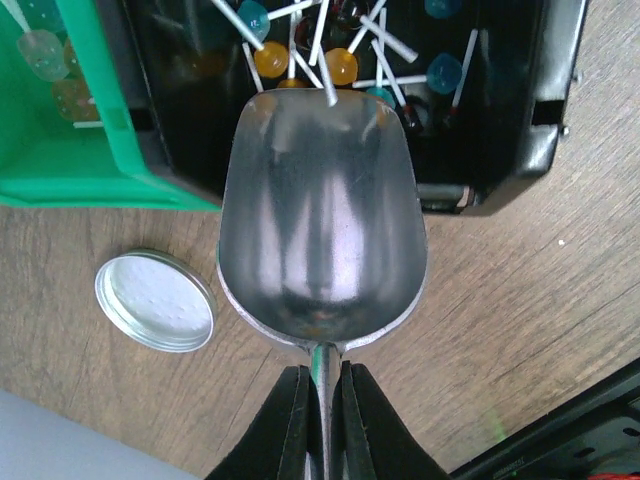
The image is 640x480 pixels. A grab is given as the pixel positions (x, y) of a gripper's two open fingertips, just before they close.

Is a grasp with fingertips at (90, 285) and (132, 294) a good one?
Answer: Yes

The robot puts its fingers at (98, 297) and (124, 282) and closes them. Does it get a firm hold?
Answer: No

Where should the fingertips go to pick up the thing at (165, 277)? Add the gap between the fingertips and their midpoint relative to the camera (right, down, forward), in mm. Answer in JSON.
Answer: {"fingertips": [[92, 254], [141, 287]], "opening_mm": 38, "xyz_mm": [-140, 19, 265]}

